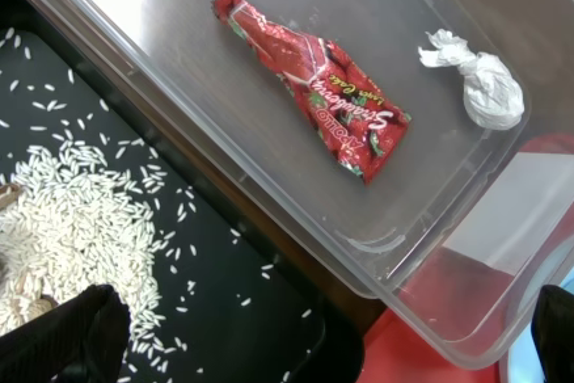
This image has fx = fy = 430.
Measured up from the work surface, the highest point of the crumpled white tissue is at 3 cm.
